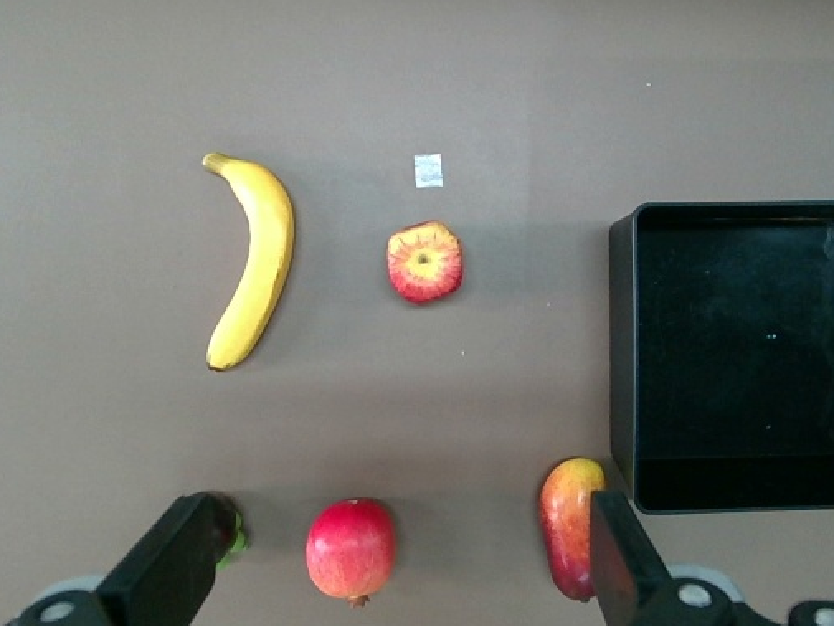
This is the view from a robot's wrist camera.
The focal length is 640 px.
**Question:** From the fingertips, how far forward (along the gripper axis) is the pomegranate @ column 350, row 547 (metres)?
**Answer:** 0.339 m forward.

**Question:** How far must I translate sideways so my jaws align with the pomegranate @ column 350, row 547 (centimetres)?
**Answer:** Probably 6.8 cm to the left.

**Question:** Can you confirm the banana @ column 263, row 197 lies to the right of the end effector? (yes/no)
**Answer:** No.

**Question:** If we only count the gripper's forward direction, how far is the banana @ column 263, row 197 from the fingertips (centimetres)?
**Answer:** Roughly 39.3 cm.

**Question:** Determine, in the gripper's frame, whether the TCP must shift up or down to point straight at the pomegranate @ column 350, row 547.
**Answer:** For pointing at the pomegranate @ column 350, row 547, the required vertical shift in the gripper frame is down.

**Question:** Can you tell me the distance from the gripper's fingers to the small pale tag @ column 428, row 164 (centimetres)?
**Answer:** About 44.4 cm.

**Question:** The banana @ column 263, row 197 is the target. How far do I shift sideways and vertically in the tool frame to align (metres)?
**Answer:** To center the banana @ column 263, row 197 on the tool axis, the gripper moves 0.147 m to the left and 0.087 m up.

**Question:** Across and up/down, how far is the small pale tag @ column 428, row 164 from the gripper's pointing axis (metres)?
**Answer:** Move the gripper 0.006 m to the left and 0.118 m up.

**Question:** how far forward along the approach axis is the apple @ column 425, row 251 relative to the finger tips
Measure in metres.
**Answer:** Something like 0.364 m.

